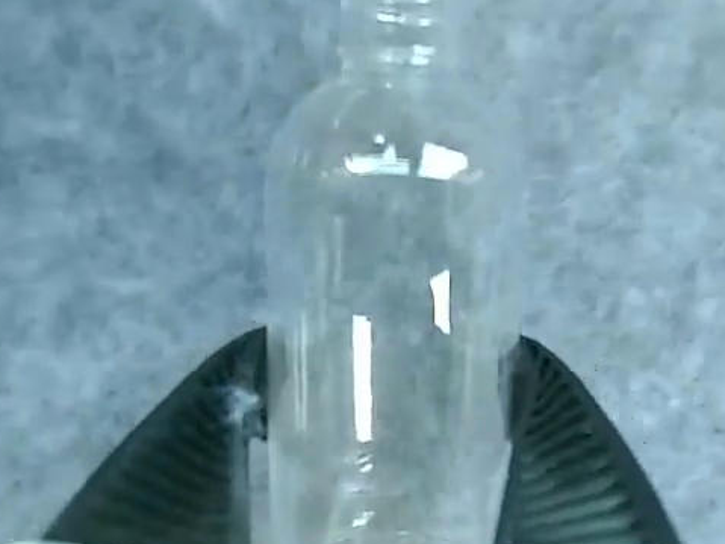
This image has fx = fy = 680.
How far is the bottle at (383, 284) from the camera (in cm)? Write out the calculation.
Real span ≈ 4.6 cm
Opposite edges: (270, 284), (518, 284)
Apparent span = 518 - 270 = 248 px
Depth = focal length · real span / apparent span = 680 · 4.6 / 248 = 12.6 cm
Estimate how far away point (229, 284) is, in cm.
12.7
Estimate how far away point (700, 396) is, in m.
0.141
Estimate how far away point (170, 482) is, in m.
0.088
